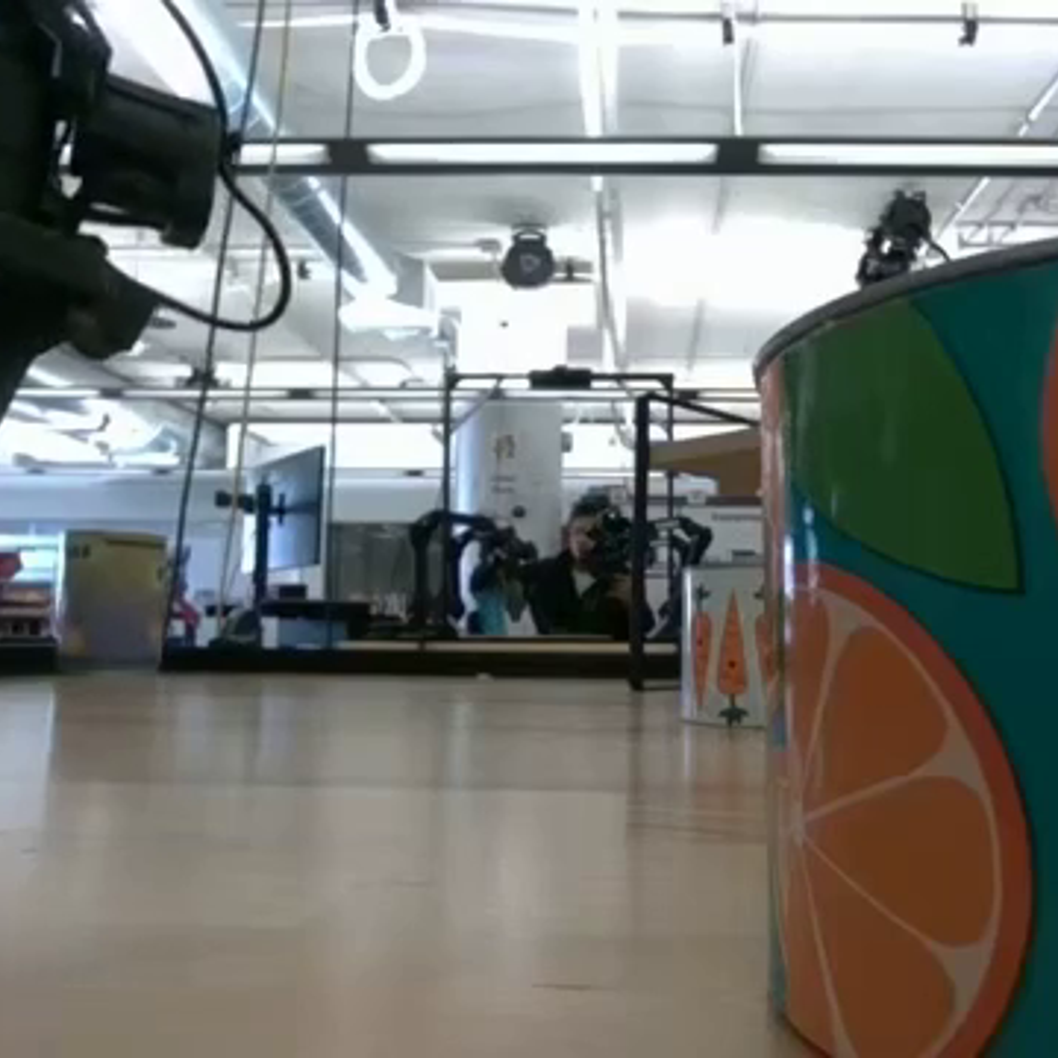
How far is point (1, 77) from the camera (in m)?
0.459
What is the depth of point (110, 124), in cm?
48.2
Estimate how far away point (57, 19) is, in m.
0.465
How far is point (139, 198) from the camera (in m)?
0.502
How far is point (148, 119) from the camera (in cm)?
49.5
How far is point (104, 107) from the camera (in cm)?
48.3
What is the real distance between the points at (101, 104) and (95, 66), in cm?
1.9
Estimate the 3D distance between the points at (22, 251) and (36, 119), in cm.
12.0
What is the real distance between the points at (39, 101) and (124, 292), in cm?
9.6
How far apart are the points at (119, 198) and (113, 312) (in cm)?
6.1
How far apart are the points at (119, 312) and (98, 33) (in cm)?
13.5
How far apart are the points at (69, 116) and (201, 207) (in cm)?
8.0
